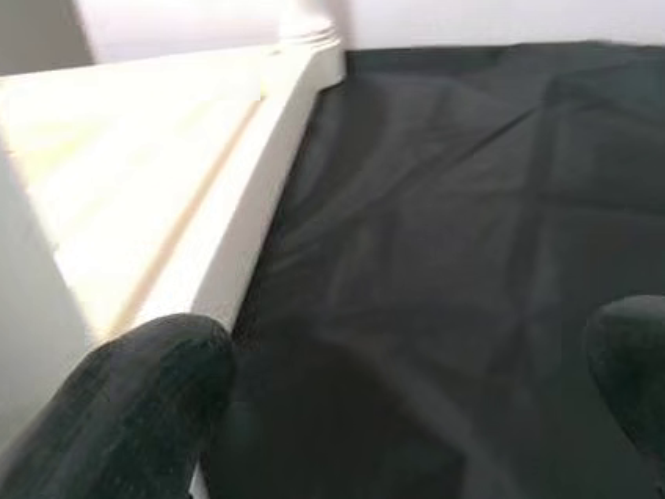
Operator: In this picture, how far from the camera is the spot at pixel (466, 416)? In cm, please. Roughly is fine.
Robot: 22
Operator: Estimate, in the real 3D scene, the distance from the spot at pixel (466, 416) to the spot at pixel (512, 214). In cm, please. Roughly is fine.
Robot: 14
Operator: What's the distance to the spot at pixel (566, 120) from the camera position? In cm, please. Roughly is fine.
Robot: 41
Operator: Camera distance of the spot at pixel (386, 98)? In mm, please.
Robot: 491
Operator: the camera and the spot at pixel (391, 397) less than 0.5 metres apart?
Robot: Yes
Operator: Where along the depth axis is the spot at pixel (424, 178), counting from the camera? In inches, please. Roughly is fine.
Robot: 15
